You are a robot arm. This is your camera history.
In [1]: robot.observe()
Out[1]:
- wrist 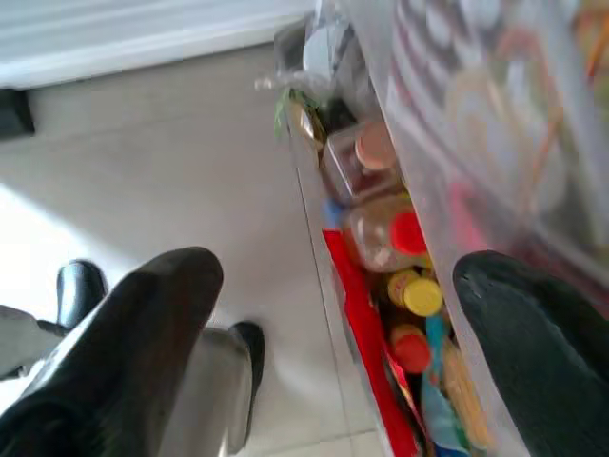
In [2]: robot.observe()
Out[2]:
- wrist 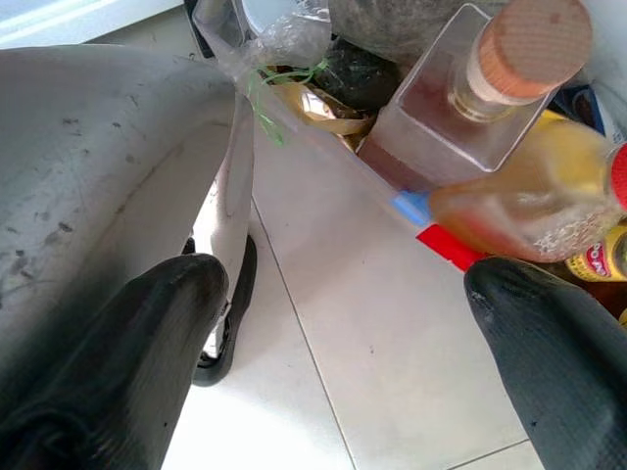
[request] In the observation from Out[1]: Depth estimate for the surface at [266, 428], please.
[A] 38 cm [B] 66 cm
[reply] B
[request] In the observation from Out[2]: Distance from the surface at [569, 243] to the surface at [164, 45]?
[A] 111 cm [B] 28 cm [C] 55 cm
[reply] C
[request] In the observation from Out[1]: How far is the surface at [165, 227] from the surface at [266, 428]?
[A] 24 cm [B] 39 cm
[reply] B
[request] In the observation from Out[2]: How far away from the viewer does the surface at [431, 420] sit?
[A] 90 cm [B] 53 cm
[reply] B
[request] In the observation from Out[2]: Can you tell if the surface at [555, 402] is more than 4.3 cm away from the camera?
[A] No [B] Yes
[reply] B
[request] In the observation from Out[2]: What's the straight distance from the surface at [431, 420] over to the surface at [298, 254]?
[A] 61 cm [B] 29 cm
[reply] B
